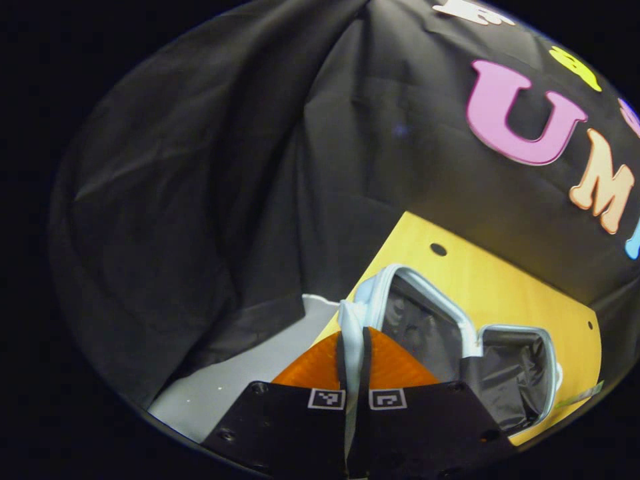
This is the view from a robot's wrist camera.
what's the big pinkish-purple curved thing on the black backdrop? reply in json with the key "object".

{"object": "letter u"}

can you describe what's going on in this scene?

a gripper with orange fingers is closed around something light blue, next to an open light blue item with a dark interior on a yellowish wooden surface. black fabric hangs behind it, with colorful letters along the upper right.

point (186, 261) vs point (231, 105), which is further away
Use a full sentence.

In terms of distance to the camera, between point (186, 261) and point (231, 105) the larger belongs to point (186, 261).

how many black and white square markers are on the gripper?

there are two square markers on the gripper.

